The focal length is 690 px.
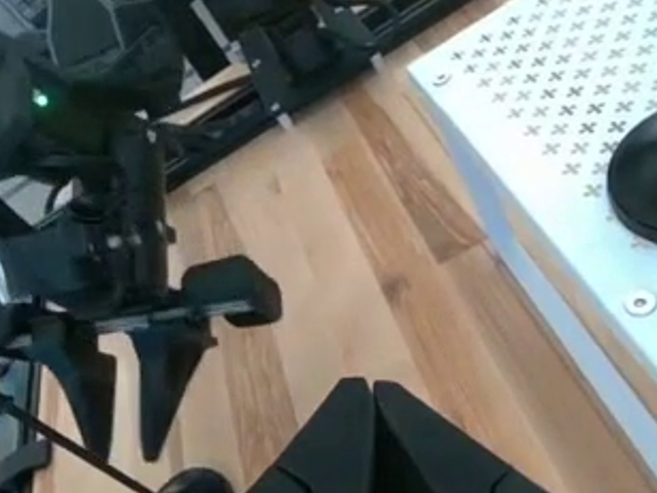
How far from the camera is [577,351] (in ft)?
1.295

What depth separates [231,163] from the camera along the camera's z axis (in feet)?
2.362

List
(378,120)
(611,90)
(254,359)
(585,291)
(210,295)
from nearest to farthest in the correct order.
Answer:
(585,291)
(611,90)
(210,295)
(254,359)
(378,120)

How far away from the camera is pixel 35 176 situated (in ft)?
1.244

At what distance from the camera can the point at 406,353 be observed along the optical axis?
1.481ft

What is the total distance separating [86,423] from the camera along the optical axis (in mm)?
394

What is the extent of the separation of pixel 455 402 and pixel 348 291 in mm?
135

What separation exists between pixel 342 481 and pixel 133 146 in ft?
1.215

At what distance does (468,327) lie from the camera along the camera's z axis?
0.441 metres

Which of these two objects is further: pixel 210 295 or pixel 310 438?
pixel 210 295

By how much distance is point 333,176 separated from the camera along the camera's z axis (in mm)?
621

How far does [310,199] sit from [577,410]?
313 millimetres

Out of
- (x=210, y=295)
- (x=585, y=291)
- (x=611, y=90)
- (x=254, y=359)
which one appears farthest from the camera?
(x=254, y=359)

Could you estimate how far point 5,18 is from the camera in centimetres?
121.1

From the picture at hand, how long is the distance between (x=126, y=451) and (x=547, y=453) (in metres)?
0.313

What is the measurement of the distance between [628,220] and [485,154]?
0.261 feet

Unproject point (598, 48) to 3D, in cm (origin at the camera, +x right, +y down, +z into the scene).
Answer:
(11.9, -8.7, 31.2)

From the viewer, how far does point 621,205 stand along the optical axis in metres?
0.239

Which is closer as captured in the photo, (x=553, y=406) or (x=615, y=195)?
(x=615, y=195)

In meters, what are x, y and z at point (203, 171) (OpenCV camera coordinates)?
(-0.134, -0.079, 0.739)

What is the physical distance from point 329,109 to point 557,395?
402mm

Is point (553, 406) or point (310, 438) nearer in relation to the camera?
point (310, 438)

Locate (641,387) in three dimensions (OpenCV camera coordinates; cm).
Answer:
(16.4, 7.4, 36.3)
